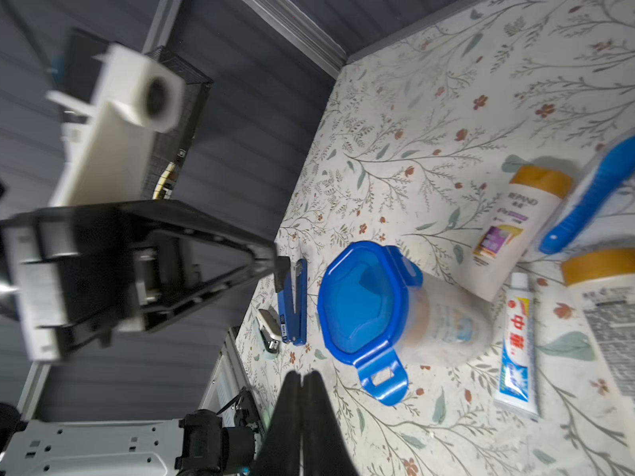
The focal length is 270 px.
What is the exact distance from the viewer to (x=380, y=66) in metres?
0.523

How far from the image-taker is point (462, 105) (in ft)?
1.154

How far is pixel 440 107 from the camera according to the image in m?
0.378

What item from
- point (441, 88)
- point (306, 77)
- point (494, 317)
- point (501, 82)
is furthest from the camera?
point (306, 77)

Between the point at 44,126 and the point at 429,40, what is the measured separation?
688mm

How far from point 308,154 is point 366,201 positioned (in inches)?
13.45

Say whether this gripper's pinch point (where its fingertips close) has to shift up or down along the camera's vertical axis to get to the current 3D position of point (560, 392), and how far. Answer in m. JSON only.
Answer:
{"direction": "down", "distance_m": 0.060}

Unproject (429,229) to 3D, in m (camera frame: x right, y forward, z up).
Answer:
(0.139, 0.339, 0.011)

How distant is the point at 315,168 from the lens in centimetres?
62.0

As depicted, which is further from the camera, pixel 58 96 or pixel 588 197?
pixel 588 197

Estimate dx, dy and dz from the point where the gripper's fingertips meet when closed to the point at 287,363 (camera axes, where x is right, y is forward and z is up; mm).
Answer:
(-54, 397, -167)

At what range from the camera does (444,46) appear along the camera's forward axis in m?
0.403

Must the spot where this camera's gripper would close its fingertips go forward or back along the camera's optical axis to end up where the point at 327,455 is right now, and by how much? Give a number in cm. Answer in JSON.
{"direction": "back", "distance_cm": 3.9}

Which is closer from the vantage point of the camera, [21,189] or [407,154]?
[407,154]

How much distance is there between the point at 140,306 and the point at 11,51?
23.92 inches

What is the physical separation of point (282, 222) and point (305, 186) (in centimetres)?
15.3

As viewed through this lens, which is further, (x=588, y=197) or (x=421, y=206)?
(x=421, y=206)

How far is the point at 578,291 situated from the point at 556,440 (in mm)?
104

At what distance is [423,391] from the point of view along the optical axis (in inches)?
11.43

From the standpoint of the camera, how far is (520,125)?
289 mm

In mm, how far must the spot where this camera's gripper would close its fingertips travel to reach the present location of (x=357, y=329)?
92

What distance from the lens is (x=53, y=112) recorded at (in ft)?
1.519

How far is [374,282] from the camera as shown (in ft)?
0.597

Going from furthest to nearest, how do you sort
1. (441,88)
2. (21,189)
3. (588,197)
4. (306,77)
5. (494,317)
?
(306,77) > (21,189) > (441,88) > (494,317) > (588,197)

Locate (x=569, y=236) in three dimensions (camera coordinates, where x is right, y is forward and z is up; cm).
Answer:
(20.4, 22.5, 0.1)

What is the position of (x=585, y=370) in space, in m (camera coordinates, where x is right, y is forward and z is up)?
(0.196, 0.206, -0.091)

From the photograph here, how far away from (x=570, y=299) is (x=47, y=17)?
80.4 cm
